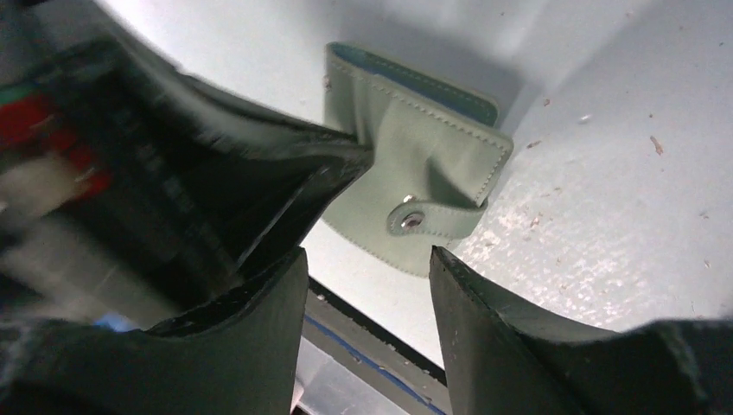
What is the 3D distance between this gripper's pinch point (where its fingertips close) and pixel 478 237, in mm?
66

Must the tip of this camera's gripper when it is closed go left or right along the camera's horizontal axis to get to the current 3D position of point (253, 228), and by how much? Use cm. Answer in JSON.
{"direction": "left", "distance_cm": 3.9}

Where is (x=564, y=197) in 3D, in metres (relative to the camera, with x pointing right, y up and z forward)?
(0.077, 0.005, 0.147)

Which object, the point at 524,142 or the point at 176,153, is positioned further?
the point at 524,142

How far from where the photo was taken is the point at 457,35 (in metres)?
0.127

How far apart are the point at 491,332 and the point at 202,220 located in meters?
0.072

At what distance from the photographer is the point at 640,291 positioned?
0.158m

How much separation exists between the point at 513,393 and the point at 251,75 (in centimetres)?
18.6

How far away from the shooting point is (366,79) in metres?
0.142

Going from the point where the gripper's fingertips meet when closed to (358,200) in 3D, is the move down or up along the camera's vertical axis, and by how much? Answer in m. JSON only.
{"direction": "up", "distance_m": 0.022}

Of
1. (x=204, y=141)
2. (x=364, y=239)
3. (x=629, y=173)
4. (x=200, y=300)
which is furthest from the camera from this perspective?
(x=364, y=239)

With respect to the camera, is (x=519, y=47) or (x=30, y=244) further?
(x=519, y=47)

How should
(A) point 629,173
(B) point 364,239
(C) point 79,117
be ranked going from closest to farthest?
1. (C) point 79,117
2. (A) point 629,173
3. (B) point 364,239

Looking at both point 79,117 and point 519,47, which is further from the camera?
point 519,47

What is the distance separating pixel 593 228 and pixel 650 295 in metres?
0.041

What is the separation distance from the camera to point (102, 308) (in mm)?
81

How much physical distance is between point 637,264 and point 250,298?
151 millimetres

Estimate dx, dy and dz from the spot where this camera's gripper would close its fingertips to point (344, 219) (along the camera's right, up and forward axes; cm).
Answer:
(-1.3, 1.2, 5.7)

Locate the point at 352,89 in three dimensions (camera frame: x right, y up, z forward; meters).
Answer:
(-0.007, 0.048, 0.148)

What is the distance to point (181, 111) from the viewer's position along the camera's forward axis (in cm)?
7.1

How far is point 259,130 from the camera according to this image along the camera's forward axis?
0.356 ft

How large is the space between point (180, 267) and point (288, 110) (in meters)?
0.124

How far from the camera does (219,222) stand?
4.72 inches

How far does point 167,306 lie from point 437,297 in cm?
8.3

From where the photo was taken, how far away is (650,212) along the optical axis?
0.133 meters

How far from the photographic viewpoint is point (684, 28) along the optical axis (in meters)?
0.097

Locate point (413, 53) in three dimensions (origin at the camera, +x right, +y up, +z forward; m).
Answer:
(0.017, 0.059, 0.140)
